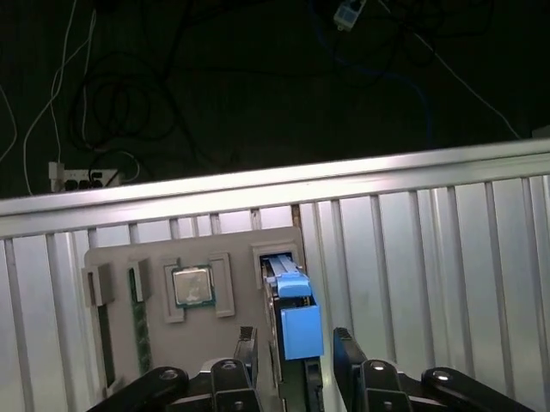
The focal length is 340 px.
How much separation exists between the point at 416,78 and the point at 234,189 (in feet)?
3.551

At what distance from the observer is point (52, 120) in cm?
113.7

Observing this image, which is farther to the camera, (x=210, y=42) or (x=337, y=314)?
(x=210, y=42)

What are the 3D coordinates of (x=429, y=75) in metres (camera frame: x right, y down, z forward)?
(0.536, -0.471, 1.171)

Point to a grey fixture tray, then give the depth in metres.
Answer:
(241,249), 0.325 metres

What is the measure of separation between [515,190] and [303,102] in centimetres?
89.1

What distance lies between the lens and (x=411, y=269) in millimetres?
339

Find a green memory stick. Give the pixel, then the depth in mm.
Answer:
[138, 322], 303 mm

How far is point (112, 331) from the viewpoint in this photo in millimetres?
319

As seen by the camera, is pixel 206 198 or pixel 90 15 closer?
pixel 206 198

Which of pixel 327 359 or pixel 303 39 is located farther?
pixel 303 39

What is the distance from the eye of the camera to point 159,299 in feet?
1.050

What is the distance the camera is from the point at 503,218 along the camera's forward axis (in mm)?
343

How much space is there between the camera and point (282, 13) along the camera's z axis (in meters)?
1.139

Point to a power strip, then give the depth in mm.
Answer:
(82, 179), 1121 mm

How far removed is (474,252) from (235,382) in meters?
0.324

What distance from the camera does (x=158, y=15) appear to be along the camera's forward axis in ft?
3.700

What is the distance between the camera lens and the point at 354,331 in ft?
1.105

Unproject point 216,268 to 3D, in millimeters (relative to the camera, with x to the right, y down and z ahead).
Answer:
(-54, 53, 314)

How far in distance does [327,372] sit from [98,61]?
1.224 metres
